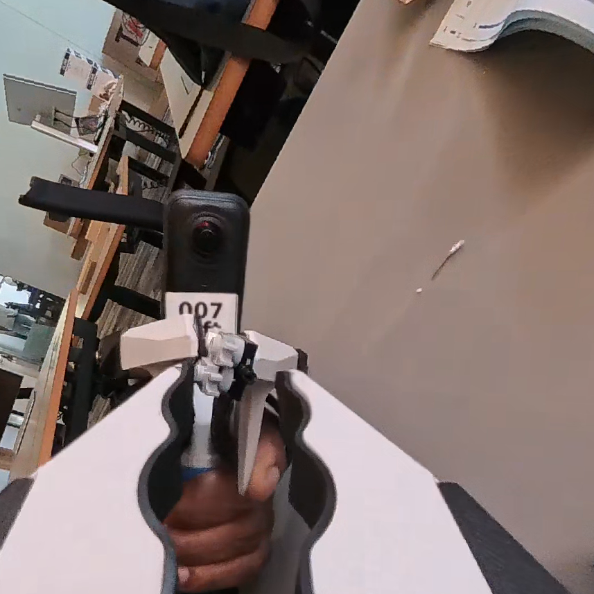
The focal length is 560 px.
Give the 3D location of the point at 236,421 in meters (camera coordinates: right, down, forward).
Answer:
(-0.029, 0.059, 0.248)

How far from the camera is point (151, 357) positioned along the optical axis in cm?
17.5

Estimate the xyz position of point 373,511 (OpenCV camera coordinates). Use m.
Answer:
(0.012, 0.035, 0.085)

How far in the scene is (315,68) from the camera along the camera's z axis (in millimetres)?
1393

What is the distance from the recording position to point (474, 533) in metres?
0.082

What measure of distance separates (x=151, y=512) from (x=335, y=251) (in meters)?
0.298

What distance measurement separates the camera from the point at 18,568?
67 mm

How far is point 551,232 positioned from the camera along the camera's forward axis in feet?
0.747

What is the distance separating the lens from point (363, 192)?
1.216 ft

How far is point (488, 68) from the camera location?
31.0 centimetres

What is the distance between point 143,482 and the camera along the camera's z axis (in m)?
0.087

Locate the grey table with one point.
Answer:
(514, 224)
